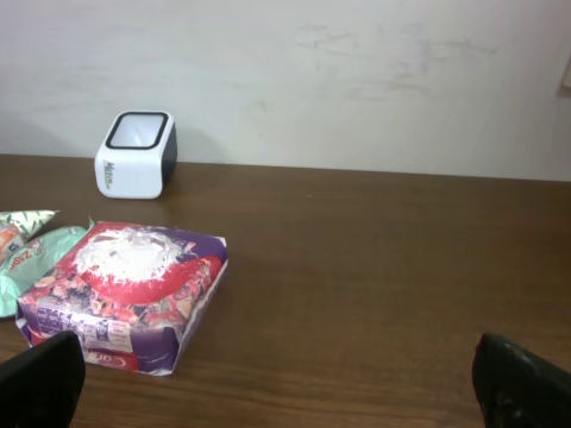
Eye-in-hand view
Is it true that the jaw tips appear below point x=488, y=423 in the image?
No.
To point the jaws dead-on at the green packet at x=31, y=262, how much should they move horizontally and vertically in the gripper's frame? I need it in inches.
It's 8.3 in left and 4.2 in down in the gripper's frame.
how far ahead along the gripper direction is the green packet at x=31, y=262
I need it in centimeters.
About 21.3 cm, forward only.
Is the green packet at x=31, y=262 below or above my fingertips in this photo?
The green packet at x=31, y=262 appears above the fingertips in the photo.
